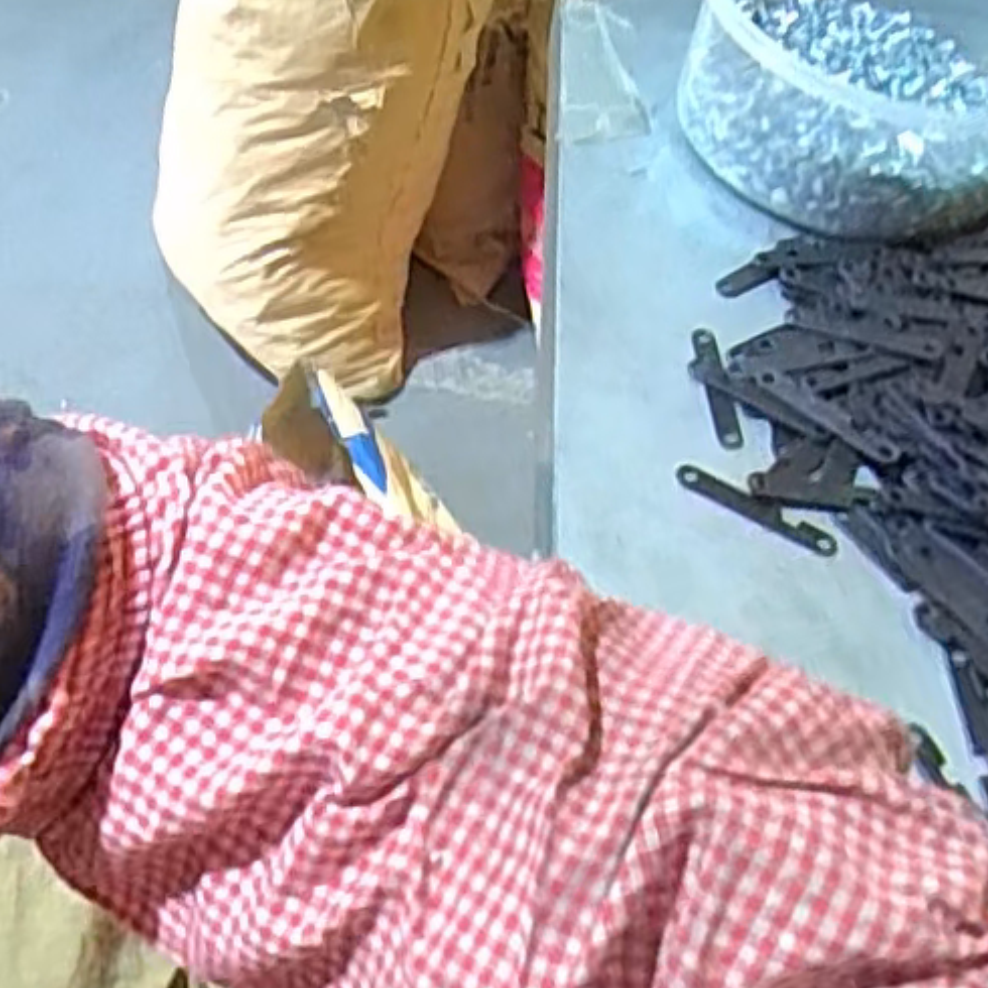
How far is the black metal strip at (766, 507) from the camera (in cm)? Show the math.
Edges: (677, 469), (837, 550)
Physical span: about 5.7 cm
Apparent span = sqrt((837 - 677)^2 + (550 - 469)^2) = 179 px
Focal length: about 1180 px
Depth = focal length * physical span / apparent span = 1180 * 5.7 / 179 = 37.6 cm
